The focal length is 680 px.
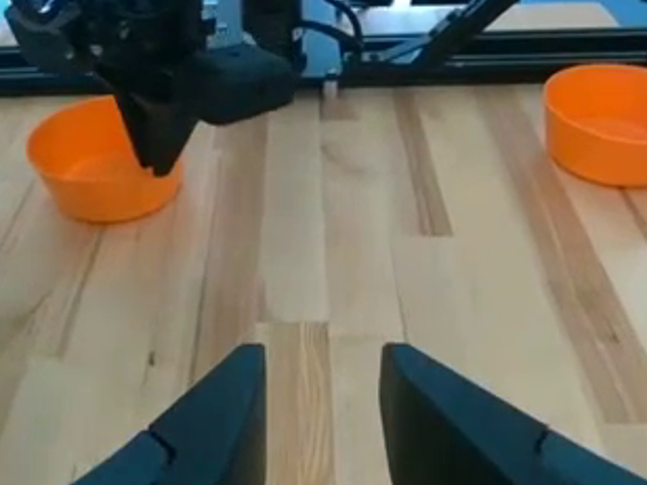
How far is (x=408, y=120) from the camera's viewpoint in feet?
1.971

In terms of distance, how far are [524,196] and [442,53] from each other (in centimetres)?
19.0

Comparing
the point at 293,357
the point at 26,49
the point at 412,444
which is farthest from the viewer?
the point at 293,357

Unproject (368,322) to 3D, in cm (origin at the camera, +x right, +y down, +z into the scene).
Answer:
(2.6, 4.8, 41.3)

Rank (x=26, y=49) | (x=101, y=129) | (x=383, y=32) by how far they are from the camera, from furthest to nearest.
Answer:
(x=383, y=32) > (x=101, y=129) > (x=26, y=49)

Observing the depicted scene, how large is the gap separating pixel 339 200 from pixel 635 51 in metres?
0.355

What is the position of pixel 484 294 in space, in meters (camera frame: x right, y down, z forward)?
(0.099, 0.033, 0.433)

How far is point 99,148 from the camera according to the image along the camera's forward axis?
53.7cm

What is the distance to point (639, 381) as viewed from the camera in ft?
1.255

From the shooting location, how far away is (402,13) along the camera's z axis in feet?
2.499

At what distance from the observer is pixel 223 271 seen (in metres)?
0.448

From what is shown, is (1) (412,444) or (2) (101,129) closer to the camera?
(1) (412,444)

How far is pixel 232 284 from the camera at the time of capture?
0.438m

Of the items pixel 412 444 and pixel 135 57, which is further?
pixel 135 57

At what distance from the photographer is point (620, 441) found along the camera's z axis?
1.156 feet

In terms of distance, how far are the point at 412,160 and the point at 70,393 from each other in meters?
0.318

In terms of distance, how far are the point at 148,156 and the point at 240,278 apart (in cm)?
10.2

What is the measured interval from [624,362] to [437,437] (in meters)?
0.351

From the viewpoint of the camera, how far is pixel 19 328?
40.5cm

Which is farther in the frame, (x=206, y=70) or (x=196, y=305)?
(x=196, y=305)

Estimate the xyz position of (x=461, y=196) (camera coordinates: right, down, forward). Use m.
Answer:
(0.100, -0.034, 0.514)

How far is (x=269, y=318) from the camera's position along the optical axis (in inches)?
16.35

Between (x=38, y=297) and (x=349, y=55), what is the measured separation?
36.9cm
